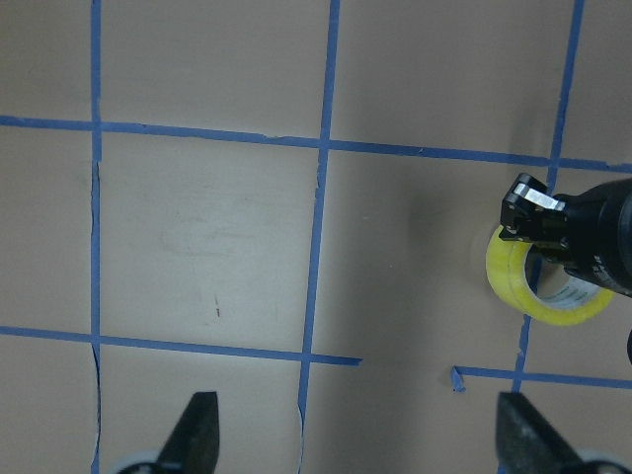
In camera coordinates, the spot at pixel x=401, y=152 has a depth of forty-eight centimetres.
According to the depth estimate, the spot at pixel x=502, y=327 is fifty-one centimetres from the camera.
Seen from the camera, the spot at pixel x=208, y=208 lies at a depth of forty-nine centimetres.
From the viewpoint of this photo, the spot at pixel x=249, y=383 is fifty-three centimetres away.
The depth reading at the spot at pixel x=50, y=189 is forty-nine centimetres.
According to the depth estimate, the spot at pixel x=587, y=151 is forty-seven centimetres from the camera.
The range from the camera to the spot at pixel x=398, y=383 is fifty-two centimetres.
